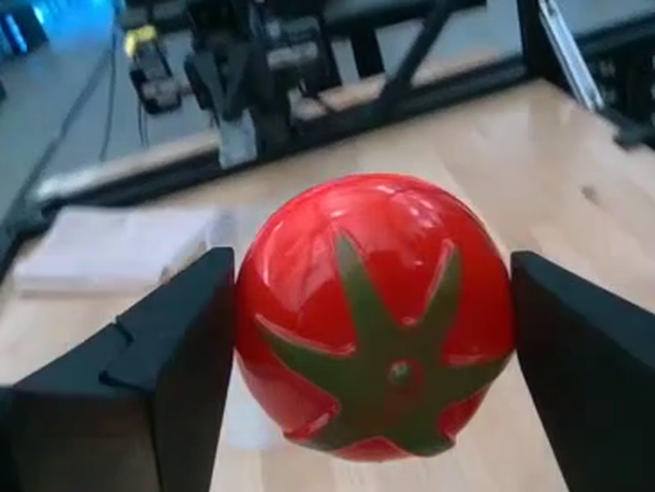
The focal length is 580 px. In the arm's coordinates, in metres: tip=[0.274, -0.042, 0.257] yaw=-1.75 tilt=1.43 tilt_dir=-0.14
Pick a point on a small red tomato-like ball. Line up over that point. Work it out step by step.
Small red tomato-like ball: at (373, 281)
Where the gripper would land: (385, 284)
Gap right in the picture ≈ -0.001 m
Gap up in the picture ≈ -0.013 m
Picture right, in the arm's axes = (cos(yaw), sin(yaw)) = (cos(-1.75), sin(-1.75)) = (-0.178, -0.984)
Picture up, in the arm's axes = (-sin(yaw), cos(yaw)) = (0.984, -0.178)
Move = gap right · picture right + gap up · picture up = -0.001 · (-0.178, -0.984) + (-0.013) · (0.984, -0.178) = (-0.013, 0.003) m
New position = tip + move = (0.274, -0.042) + (-0.013, 0.003) = (0.261, -0.039) m
Length of the move = √((-0.013)² + 0.003²) = 0.013 m
Lined up already (within 0.02 m)? 0.013 < 0.02, so yes
